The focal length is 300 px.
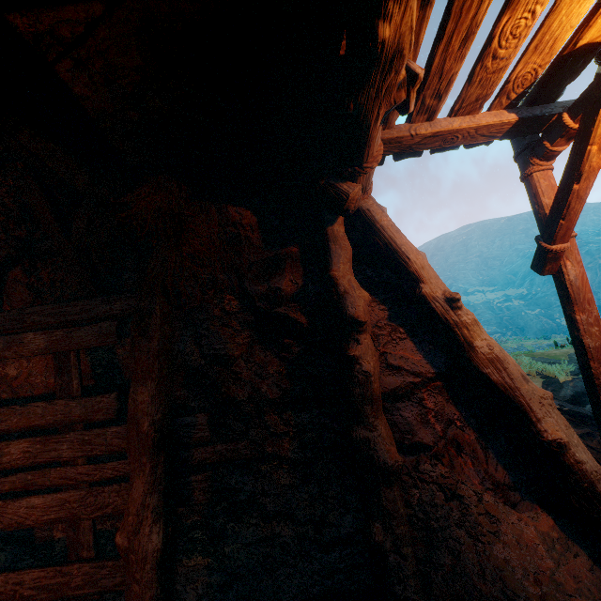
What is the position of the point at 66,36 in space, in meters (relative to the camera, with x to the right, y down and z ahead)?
(-1.45, -1.64, 1.86)

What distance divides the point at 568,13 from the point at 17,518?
244 inches

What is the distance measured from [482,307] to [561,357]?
50.6 metres

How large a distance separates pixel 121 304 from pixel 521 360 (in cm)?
688

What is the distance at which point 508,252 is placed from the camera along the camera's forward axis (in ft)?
226

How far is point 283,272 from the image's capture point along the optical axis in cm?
345

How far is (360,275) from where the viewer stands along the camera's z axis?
358 centimetres

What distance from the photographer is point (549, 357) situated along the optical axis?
6.26 m

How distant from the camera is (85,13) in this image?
5.77 feet

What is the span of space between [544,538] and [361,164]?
3.68m

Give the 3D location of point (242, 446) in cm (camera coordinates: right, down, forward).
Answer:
(-52, 131, 271)

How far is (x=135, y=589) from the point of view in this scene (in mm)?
2197

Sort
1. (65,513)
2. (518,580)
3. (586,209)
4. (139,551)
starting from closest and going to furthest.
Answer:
(139,551)
(518,580)
(65,513)
(586,209)

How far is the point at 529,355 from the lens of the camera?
6492 mm

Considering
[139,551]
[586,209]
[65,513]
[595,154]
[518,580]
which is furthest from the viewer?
[586,209]

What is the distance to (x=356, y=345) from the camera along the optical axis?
2.95 m

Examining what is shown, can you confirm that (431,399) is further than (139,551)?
Yes

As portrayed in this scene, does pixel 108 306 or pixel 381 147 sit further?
pixel 108 306

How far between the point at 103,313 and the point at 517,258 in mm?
78581

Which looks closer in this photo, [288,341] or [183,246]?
[183,246]

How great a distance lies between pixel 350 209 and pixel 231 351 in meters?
2.01

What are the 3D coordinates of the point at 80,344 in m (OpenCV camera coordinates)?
(-2.21, 0.44, 3.02)

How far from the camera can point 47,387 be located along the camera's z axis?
10.7 ft
